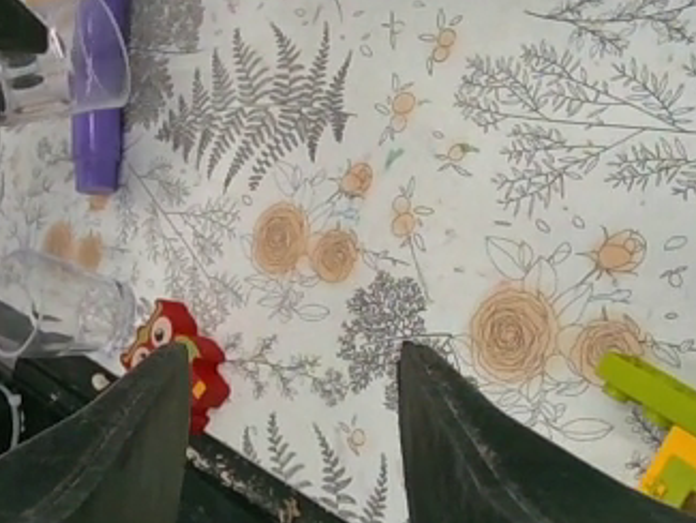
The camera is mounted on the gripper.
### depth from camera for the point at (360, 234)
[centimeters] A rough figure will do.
~41cm

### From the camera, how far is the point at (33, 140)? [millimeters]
~630mm

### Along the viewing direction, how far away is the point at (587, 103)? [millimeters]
~352mm

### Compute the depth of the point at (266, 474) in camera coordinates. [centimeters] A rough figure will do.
~43cm

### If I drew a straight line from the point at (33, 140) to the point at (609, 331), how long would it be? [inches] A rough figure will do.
~18in

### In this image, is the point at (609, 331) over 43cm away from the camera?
no

